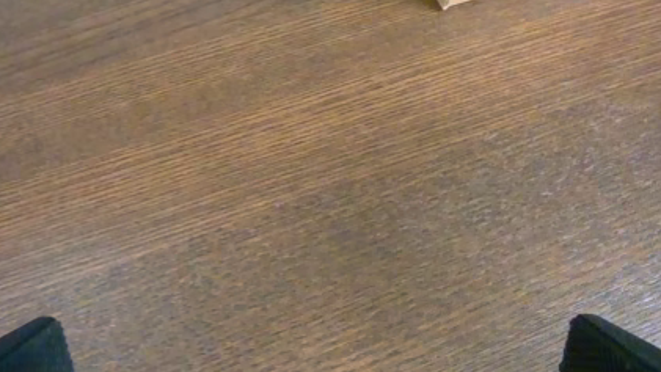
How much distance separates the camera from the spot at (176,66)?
approximately 23.3 centimetres
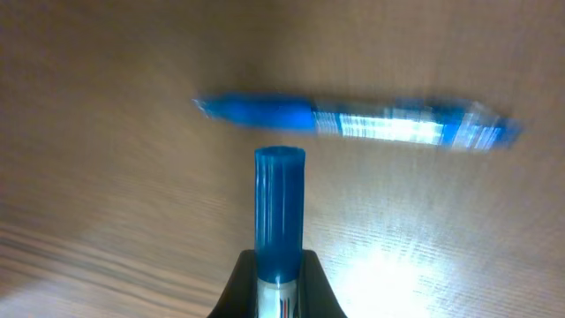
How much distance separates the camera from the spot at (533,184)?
approximately 13.1 centimetres
